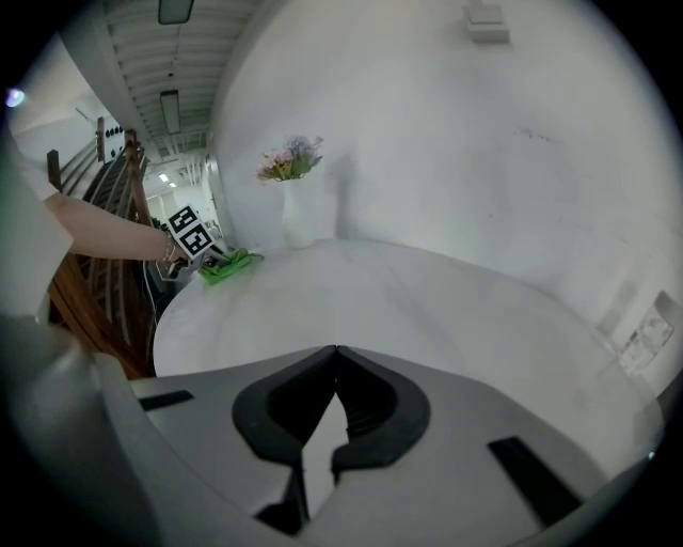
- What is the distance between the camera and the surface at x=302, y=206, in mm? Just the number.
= 446
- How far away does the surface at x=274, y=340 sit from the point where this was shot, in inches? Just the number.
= 8.2
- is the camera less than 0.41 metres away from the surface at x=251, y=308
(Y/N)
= Y
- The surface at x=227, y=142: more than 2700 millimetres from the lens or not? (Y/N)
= N
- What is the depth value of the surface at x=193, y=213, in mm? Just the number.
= 247
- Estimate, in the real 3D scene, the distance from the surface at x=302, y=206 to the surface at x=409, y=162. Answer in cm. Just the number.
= 31.4
